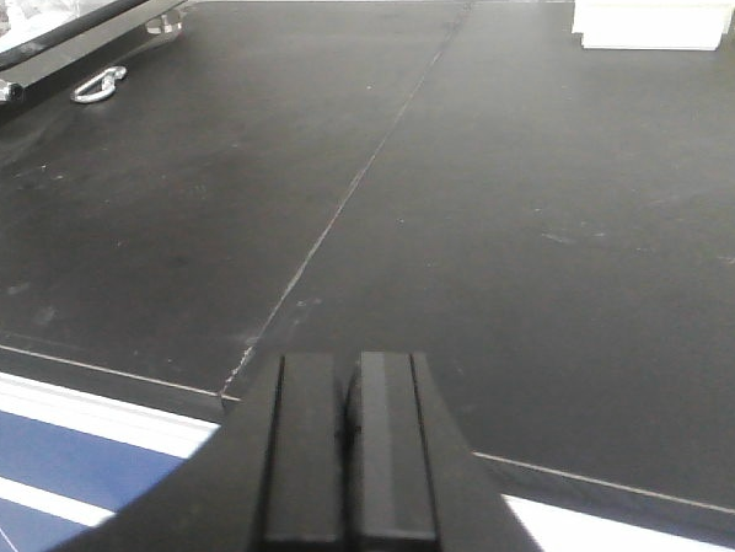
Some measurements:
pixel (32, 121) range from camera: 62 cm.
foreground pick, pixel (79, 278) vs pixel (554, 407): Pixel (554, 407).
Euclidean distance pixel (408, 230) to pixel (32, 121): 46 cm.
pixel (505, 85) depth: 58 cm.
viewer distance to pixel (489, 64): 63 cm.
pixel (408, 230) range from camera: 40 cm.
